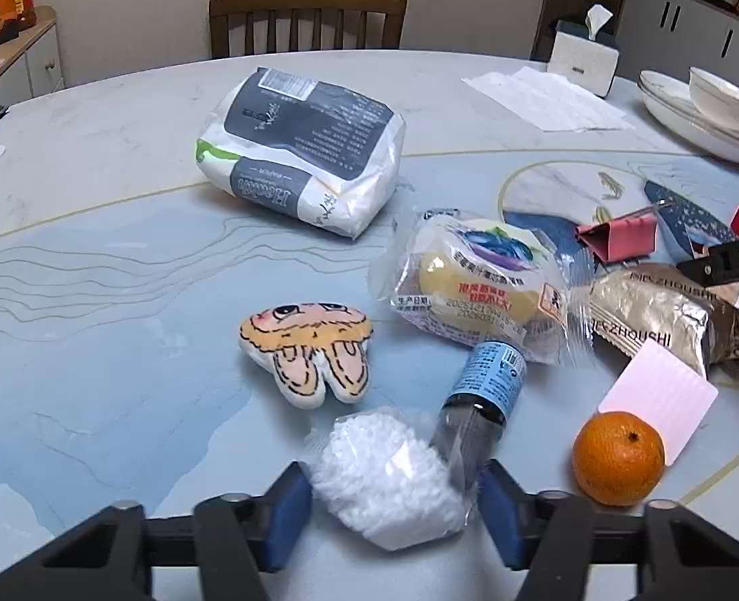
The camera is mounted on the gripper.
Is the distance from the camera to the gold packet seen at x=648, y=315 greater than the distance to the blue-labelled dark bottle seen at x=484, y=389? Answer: Yes
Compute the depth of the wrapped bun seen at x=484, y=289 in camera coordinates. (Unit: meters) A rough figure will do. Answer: Approx. 0.20 meters
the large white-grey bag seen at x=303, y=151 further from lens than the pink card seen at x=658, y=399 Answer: Yes
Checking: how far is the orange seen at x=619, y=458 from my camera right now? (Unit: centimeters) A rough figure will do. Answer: Approx. 15 centimeters
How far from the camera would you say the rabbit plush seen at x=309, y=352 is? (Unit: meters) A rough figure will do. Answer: Approx. 0.18 meters
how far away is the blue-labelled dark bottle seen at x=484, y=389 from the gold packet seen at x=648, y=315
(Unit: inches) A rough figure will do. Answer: Approx. 4 inches
